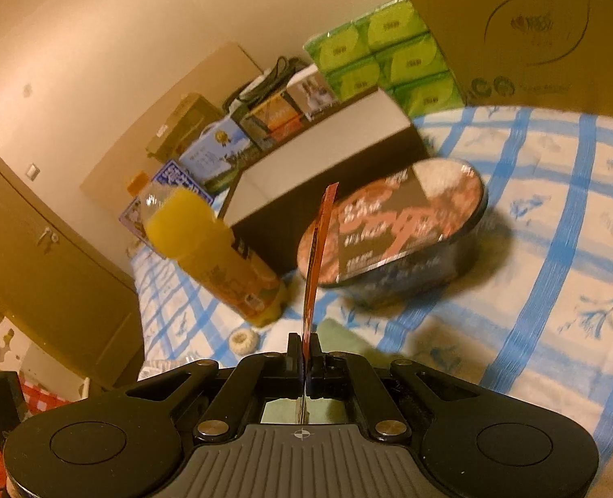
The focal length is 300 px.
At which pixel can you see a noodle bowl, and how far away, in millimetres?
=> (x=404, y=227), 268 mm
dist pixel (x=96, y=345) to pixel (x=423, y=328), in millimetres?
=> 2158 mm
